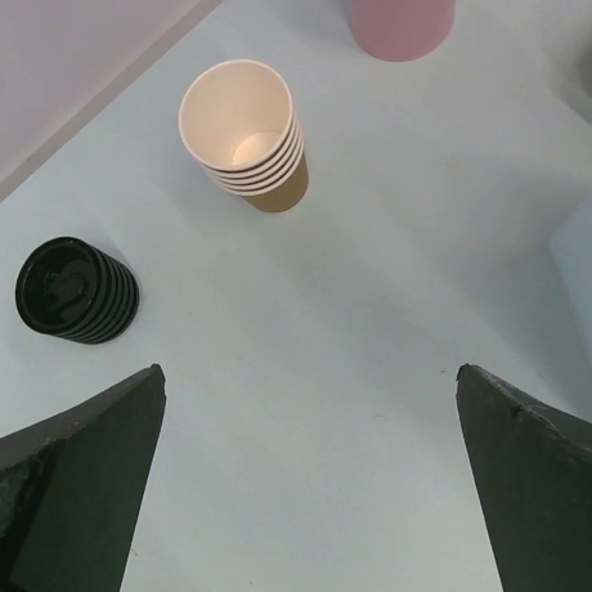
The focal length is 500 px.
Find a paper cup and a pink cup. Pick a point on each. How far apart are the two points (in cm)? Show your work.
Paper cup: at (237, 108), depth ~ 41.9 cm
Pink cup: at (397, 31), depth ~ 46.4 cm
Gap across the image ~ 16.8 cm
Depth gap = 46.4 - 41.9 = 4.5 cm
Straight-line distance = sqrt(gap across the image**2 + depth gap**2) = sqrt(16.8**2 + 4.5**2) = 17.4 cm
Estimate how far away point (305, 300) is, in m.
0.481
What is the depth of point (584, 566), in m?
0.079
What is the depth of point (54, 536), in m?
0.085
